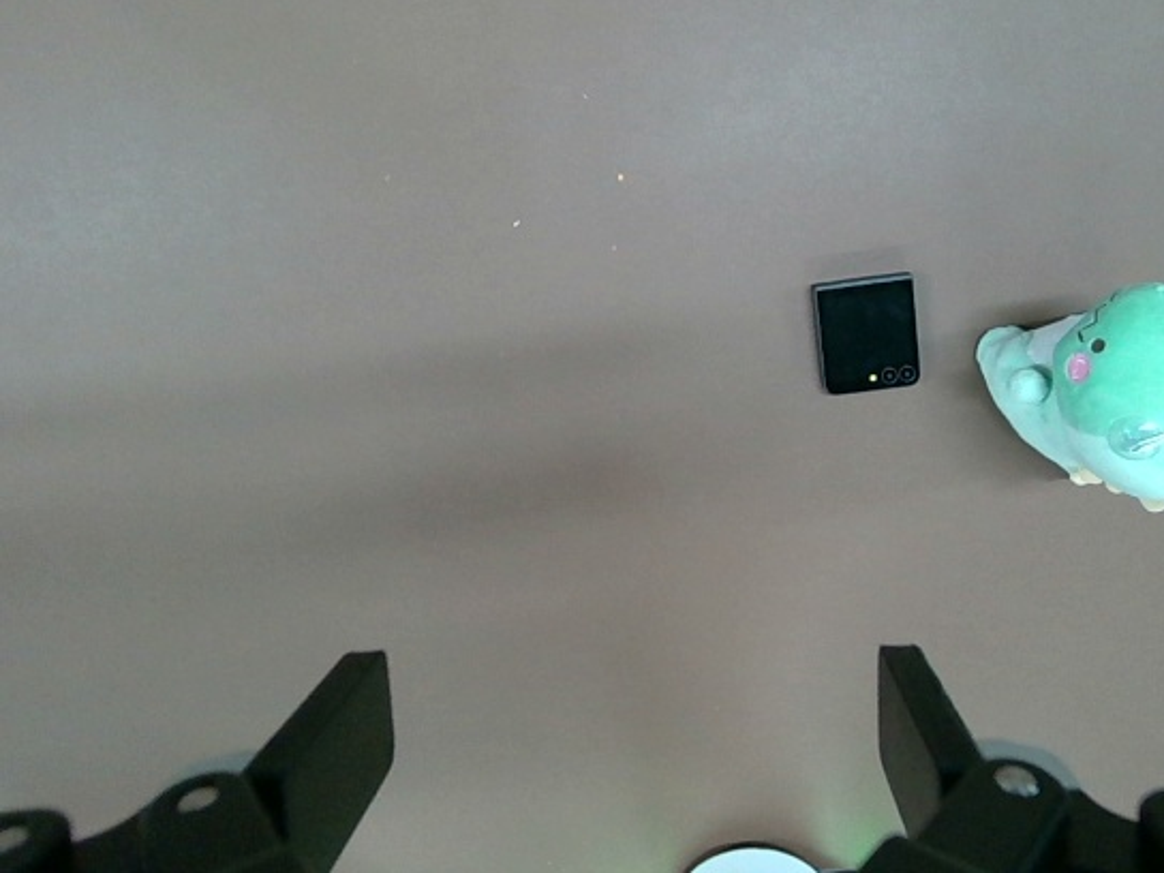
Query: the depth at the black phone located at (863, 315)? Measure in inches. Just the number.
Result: 23.8
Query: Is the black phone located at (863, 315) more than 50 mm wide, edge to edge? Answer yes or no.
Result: Yes
